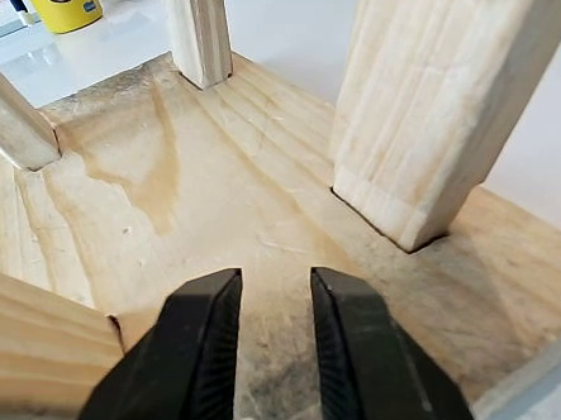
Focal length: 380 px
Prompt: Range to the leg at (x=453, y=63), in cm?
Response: Depth: 8.5 cm.

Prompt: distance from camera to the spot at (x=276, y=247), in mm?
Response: The depth is 125 mm.

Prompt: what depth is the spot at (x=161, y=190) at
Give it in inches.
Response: Depth: 6.3 in.

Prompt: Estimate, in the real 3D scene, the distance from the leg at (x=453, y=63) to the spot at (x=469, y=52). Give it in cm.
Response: I'd say 0.4 cm.

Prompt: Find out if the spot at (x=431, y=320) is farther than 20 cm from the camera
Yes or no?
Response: no

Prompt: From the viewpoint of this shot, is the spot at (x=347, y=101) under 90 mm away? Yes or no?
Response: no

